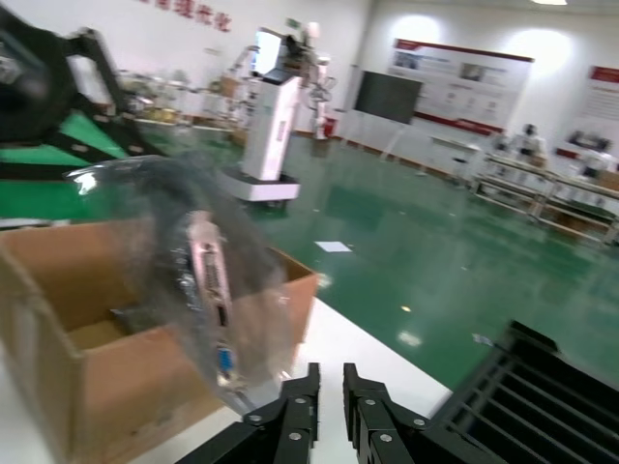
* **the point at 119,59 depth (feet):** 17.5
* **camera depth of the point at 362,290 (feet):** 7.9
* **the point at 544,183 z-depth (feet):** 18.3
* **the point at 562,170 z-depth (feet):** 18.5
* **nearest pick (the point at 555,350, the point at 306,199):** point at 555,350
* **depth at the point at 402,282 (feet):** 8.8
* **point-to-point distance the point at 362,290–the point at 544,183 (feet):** 15.1
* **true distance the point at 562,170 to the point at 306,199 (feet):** 13.8
